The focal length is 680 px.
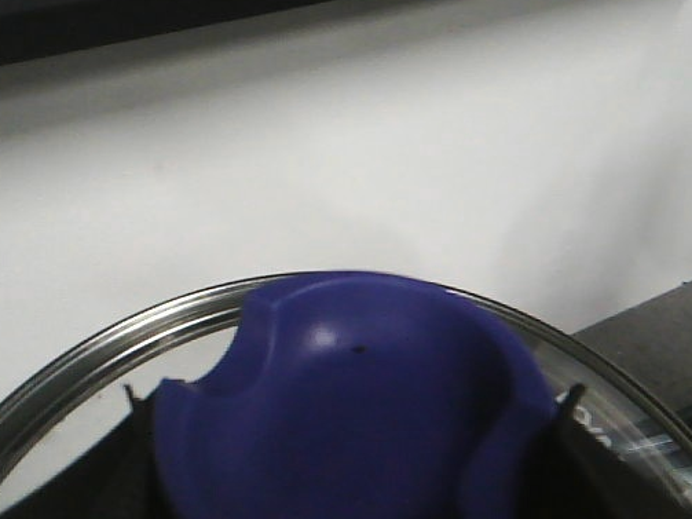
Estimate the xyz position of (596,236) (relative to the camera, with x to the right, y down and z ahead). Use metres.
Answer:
(0.186, -0.018, 0.504)

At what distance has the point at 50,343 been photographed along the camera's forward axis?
34.9cm

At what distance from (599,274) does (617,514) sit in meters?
0.483

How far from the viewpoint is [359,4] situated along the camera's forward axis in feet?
1.111

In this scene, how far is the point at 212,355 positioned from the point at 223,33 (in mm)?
181

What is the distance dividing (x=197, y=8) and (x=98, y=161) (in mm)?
107

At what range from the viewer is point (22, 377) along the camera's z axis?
35.1cm

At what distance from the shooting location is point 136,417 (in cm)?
9.4

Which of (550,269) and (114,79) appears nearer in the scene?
(114,79)

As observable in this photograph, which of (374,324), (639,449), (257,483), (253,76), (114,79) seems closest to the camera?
(257,483)

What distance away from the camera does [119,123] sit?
31.2 centimetres

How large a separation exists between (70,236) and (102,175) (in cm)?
3.4

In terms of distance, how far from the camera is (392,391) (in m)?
0.113

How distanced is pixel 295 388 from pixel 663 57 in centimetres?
43.4

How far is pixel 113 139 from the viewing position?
31.4cm

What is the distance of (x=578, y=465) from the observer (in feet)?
0.278

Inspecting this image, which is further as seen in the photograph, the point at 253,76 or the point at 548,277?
the point at 548,277

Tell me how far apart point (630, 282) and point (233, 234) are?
0.346 metres

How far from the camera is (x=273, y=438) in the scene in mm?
105

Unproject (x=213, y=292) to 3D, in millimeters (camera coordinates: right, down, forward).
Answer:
(-37, 9, 190)

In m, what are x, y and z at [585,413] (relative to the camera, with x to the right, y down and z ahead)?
(0.066, 0.042, 0.188)

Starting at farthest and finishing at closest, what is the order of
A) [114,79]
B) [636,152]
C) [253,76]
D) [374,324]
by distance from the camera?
[636,152], [253,76], [114,79], [374,324]
